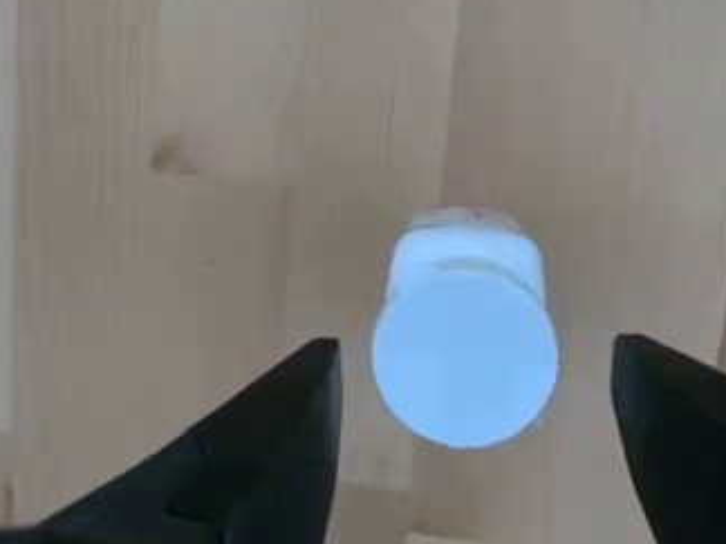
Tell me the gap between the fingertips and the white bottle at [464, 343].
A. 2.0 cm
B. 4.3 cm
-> B
